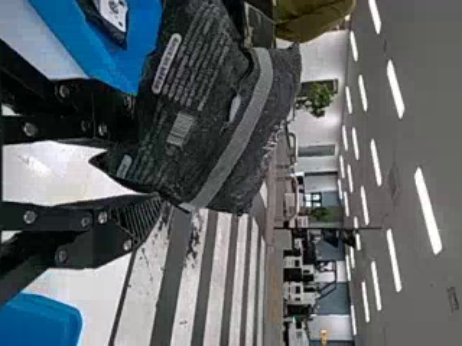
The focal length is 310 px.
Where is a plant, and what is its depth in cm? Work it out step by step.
Location: (312, 103)
Edge pixels: (308, 110), (324, 85)
Size in the image = √((324 − 308)² + (110 − 85)²) = 30 px
Physical size ≈ 88.0 cm
Depth = focal length × physical size / size in the image = 310 × 88.0 / 30 = 909.3 cm
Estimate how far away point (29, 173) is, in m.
0.377
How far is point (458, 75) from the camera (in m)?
3.441
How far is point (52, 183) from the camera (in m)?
0.412
